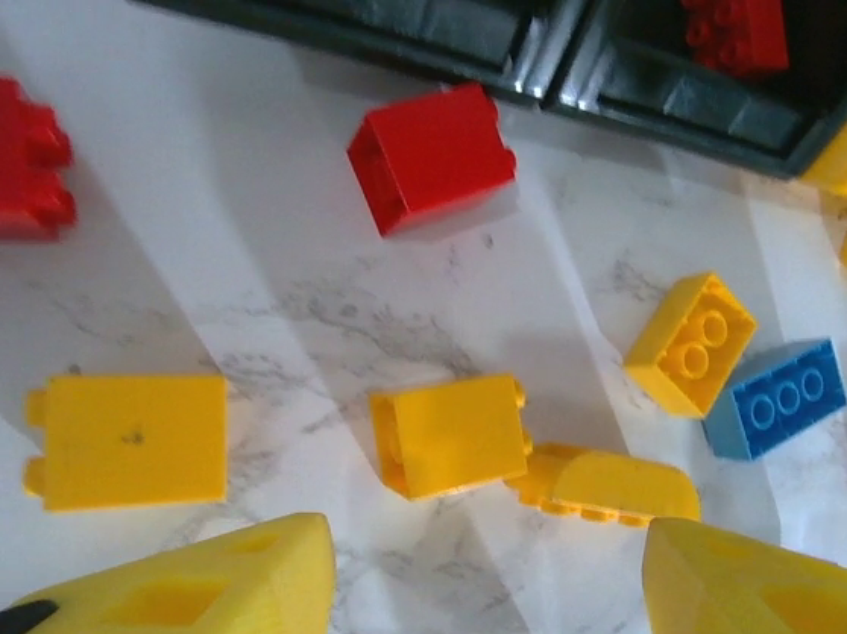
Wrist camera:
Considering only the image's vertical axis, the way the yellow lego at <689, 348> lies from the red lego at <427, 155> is down.
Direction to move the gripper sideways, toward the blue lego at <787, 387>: right.
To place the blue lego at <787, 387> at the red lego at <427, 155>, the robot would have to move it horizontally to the left in the image.
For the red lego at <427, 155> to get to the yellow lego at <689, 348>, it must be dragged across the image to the right.
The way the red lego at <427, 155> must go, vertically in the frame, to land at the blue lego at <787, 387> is down.
